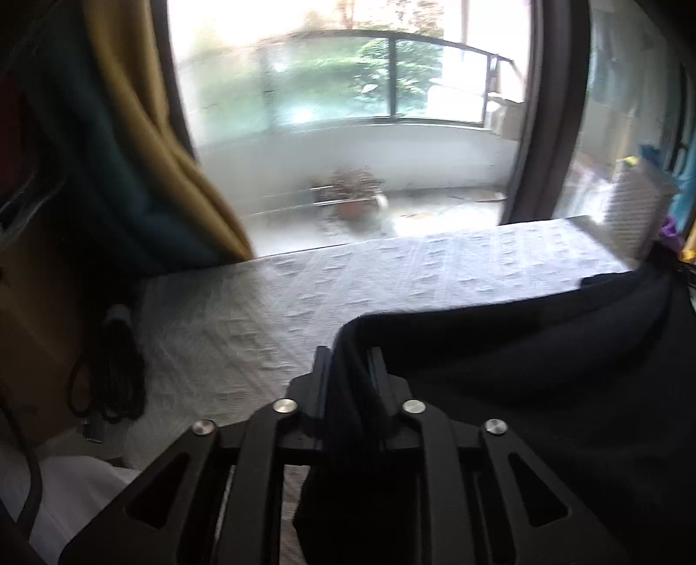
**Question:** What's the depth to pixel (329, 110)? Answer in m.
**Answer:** 1.34

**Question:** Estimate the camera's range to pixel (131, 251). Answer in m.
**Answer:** 0.18

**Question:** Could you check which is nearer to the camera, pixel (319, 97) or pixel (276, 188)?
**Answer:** pixel (319, 97)

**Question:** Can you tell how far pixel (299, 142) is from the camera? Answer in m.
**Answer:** 1.39

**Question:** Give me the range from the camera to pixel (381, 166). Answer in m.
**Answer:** 1.53

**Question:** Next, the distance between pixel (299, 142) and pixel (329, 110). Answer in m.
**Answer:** 0.28

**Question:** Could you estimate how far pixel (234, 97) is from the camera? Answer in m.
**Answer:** 1.16

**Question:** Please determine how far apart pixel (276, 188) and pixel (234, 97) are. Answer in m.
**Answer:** 0.65

